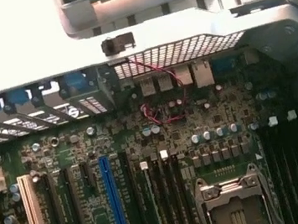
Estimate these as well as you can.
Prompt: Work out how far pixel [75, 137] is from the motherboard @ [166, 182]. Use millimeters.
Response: roughly 104 millimeters

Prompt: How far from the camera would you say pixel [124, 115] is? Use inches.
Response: roughly 13.6 inches

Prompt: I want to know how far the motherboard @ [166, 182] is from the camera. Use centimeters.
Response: roughly 33.2 centimeters

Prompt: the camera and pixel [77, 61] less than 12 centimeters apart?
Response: no

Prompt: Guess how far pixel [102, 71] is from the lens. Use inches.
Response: roughly 10.4 inches

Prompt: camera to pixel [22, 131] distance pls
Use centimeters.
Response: roughly 31.2 centimeters

